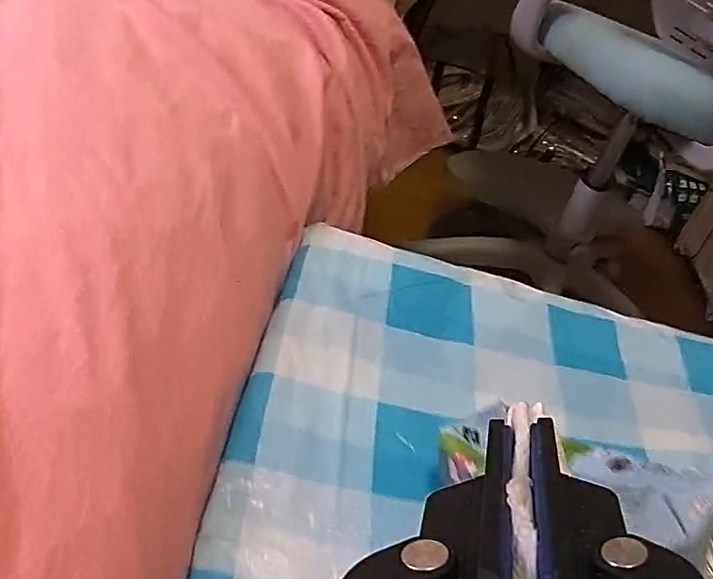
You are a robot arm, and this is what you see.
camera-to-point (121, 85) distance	35.9 centimeters
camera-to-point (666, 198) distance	138.4 centimeters
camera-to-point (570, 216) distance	92.0 centimeters
